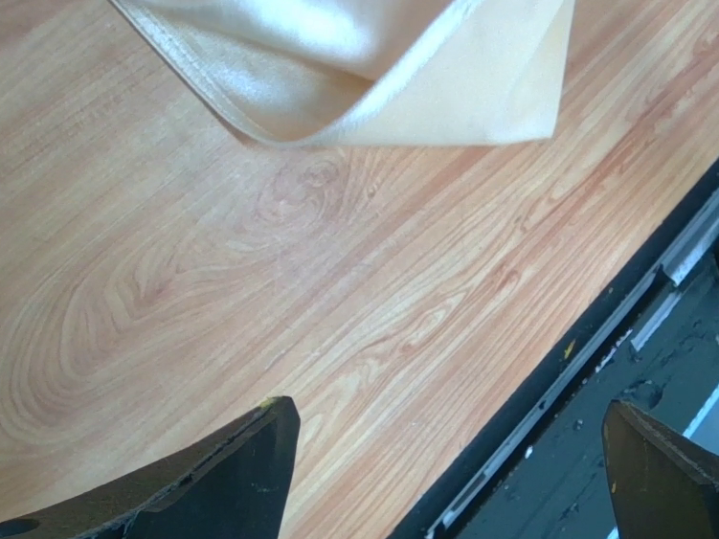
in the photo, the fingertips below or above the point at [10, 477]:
Above.
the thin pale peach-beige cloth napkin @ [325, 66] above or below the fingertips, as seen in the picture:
Above.
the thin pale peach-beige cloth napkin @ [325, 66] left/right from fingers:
5.2 centimetres to the left.
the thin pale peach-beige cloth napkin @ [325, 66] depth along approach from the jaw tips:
16.5 centimetres.
